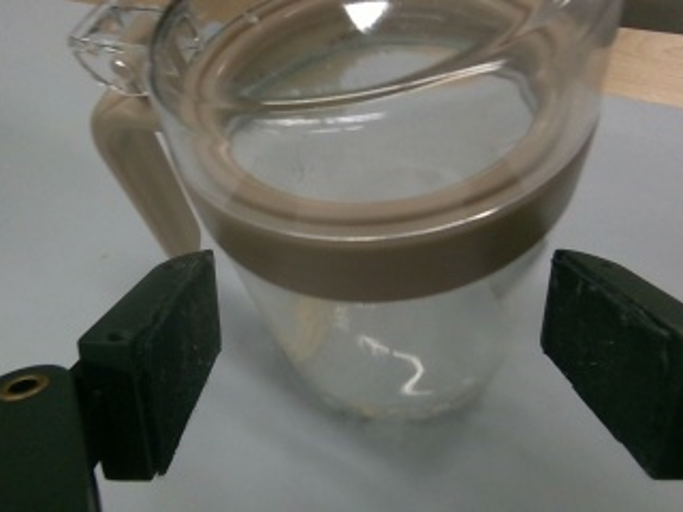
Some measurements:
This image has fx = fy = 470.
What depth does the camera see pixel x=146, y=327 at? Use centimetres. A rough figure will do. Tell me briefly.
7 cm, roughly.
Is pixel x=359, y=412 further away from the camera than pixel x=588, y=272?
yes
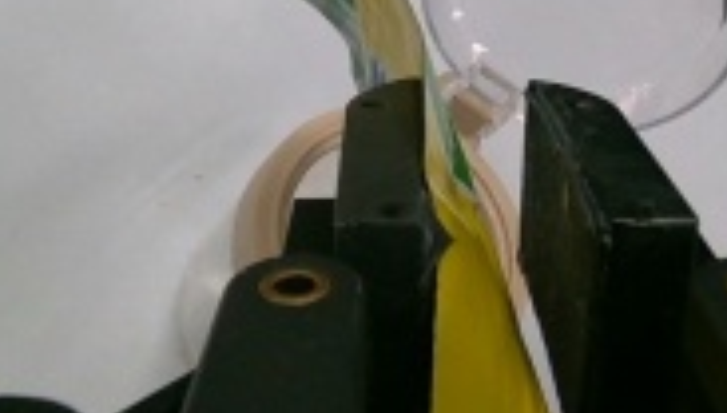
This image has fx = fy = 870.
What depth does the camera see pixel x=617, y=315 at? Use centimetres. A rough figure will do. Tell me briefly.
8 cm, roughly.
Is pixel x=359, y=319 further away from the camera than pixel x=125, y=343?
no
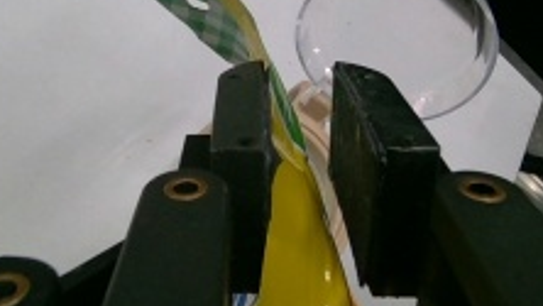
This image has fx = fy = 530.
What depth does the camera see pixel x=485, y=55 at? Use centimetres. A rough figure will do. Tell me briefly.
20 cm, roughly.
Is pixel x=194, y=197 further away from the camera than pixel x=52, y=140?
no
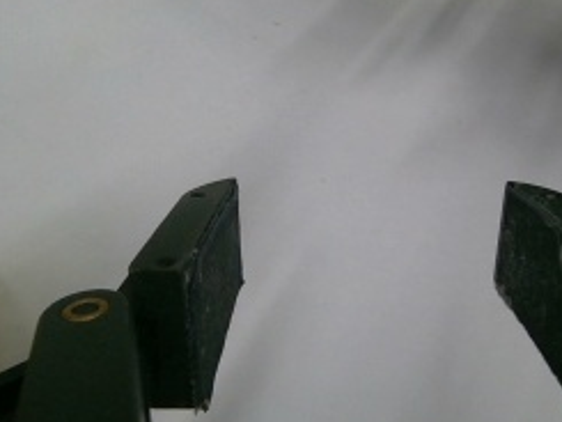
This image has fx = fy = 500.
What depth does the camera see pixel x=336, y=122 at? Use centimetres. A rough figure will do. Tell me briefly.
22 cm, roughly.
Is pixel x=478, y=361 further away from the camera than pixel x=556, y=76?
no
